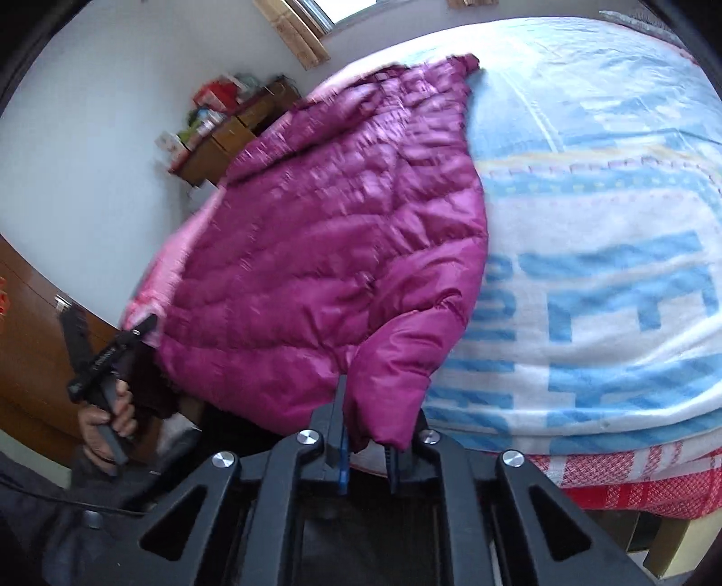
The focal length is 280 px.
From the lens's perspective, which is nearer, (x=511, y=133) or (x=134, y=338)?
(x=511, y=133)

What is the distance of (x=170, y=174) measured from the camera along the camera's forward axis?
1.505m

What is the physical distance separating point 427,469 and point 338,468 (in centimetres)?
2.5

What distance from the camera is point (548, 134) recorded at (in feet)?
0.492

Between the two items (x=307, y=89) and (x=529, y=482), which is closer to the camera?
(x=529, y=482)

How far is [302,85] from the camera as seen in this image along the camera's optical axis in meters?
1.807

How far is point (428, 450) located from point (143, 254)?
2.024 meters

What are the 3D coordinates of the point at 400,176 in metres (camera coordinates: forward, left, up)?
(0.206, -0.030, 0.108)

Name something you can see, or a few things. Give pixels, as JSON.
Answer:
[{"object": "bed", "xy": [600, 226]}]

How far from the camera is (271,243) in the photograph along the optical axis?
27.1 centimetres

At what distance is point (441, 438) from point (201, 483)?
0.071 m

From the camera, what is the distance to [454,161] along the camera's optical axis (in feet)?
0.587

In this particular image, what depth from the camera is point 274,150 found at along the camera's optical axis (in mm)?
395

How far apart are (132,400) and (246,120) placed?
194.1cm

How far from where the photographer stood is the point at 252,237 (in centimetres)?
30.3

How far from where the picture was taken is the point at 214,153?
4.638 ft

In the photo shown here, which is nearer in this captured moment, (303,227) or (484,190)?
(484,190)

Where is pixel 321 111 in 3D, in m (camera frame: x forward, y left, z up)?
(0.359, 0.066, 0.318)
